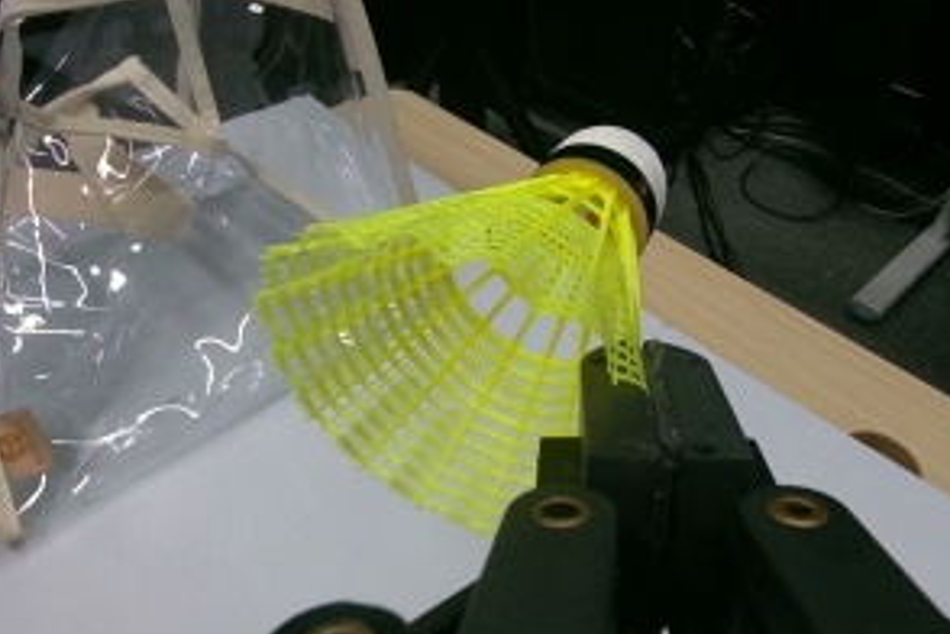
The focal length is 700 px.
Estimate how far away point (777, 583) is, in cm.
6.4
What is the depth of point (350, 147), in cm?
55.4
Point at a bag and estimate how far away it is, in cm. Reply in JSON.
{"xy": [189, 85], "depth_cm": 42.3}
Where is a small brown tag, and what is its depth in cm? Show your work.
Pixel: (24, 444)
Opposite edges: (12, 412), (32, 473)
Size in the image = √((32 - 12)² + (473 - 412)²) = 64 px
Real size ≈ 3.0 cm
Distance = focal length · real size / size in the image = 700 · 3.0 / 64 = 32.8 cm
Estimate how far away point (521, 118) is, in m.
1.558
